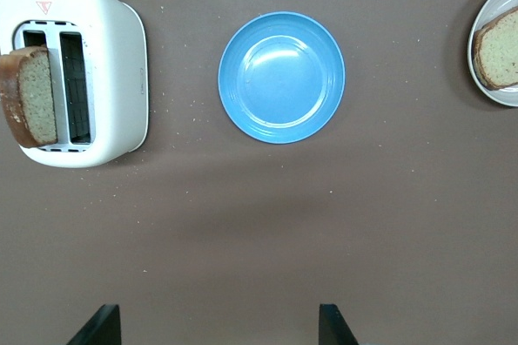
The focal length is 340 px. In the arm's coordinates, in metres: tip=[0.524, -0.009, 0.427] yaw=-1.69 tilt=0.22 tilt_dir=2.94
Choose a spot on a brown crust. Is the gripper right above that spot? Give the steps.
Brown crust: at (10, 63)
Going straight down, the gripper lands at: (240, 144)
Offset right in the picture ≈ -0.224 m
Offset up in the picture ≈ 0.127 m
Picture right, in the arm's axes = (cos(yaw), sin(yaw)) = (cos(-1.69), sin(-1.69)) = (-0.119, -0.993)
Picture up, in the arm's axes = (-sin(yaw), cos(yaw)) = (0.993, -0.119)
Move = offset right * picture right + offset up * picture up = -0.224 * (-0.119, -0.993) + 0.127 * (0.993, -0.119) = (0.153, 0.207) m
New position = tip + move = (0.524, -0.009) + (0.153, 0.207) = (0.677, 0.198) m
Distance to move = sqrt(0.153^2 + 0.207^2) = 0.257 m
Lined up (within 0.02 m)? 0.257 >= 0.02, so no
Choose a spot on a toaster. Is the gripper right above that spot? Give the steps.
Toaster: at (91, 32)
Going straight down, the gripper lands at: (240, 144)
Offset right in the picture ≈ -0.163 m
Offset up in the picture ≈ 0.162 m
Picture right, in the arm's axes = (cos(yaw), sin(yaw)) = (cos(-1.69), sin(-1.69)) = (-0.119, -0.993)
Picture up, in the arm's axes = (-sin(yaw), cos(yaw)) = (0.993, -0.119)
Move = offset right * picture right + offset up * picture up = -0.163 * (-0.119, -0.993) + 0.162 * (0.993, -0.119) = (0.180, 0.143) m
New position = tip + move = (0.524, -0.009) + (0.180, 0.143) = (0.704, 0.134) m
Distance to move = sqrt(0.180^2 + 0.143^2) = 0.230 m
Lined up (within 0.02 m)? 0.230 >= 0.02, so no
